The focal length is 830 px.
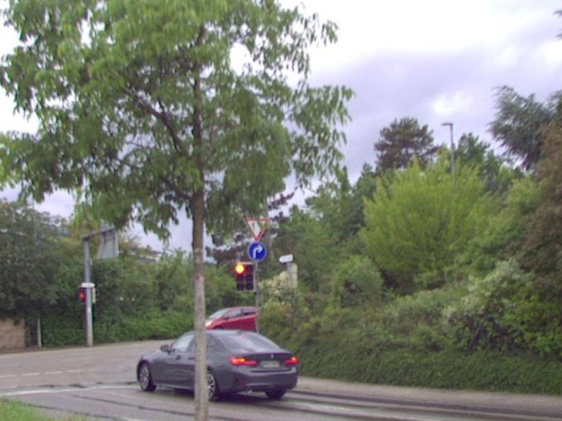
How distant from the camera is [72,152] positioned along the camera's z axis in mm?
7780

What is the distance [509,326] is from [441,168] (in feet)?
33.6

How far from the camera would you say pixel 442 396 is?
16.8 metres

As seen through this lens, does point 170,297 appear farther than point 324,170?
Yes

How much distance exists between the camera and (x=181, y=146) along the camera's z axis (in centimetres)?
822

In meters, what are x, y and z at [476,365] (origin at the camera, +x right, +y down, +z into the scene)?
(4.10, 3.18, 17.30)

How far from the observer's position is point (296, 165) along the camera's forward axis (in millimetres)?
8278

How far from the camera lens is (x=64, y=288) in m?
46.5

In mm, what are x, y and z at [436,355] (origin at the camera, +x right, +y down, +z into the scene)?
(3432, 3124, 18224)

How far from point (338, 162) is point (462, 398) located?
31.3 ft

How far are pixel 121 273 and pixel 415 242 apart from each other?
2682 cm

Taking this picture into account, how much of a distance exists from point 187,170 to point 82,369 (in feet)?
61.4

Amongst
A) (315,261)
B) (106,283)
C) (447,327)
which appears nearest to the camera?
(447,327)

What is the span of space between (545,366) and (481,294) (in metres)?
2.00

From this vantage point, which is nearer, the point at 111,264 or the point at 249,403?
the point at 249,403

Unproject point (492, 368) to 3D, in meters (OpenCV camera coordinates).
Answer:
(4.36, 3.18, 17.01)

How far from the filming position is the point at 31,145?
8.00 metres

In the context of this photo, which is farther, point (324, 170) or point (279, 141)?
point (324, 170)

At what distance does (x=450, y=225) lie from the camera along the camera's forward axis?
83.9 feet

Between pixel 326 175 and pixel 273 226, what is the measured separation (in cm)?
139

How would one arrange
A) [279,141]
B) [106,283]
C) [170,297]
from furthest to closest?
1. [170,297]
2. [106,283]
3. [279,141]

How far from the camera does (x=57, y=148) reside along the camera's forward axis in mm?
8587

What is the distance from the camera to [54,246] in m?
47.4
